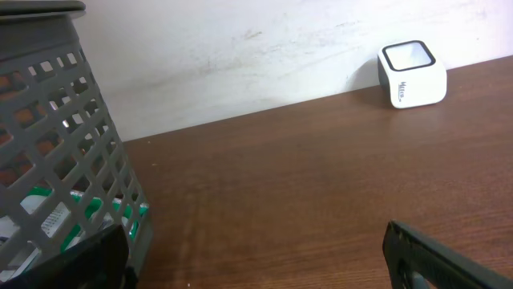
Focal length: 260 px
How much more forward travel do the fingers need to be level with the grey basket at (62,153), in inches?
4.6 in
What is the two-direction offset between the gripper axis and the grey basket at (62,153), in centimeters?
Left 16.0 cm and down 2.8 cm
